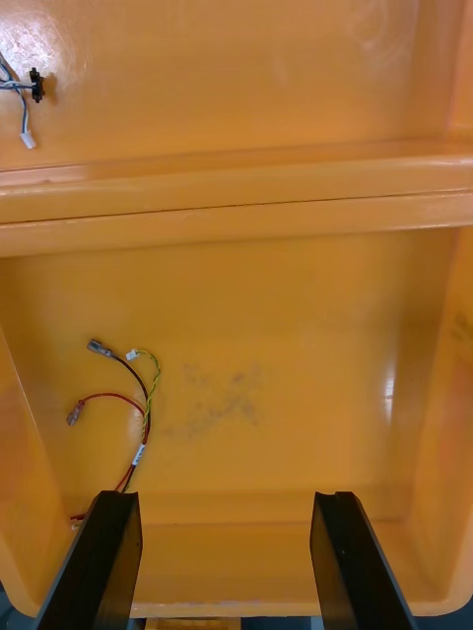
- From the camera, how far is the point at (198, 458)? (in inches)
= 12.2
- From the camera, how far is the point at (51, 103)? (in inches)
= 8.1
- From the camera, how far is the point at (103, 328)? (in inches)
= 10.4
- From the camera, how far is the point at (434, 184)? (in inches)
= 6.2
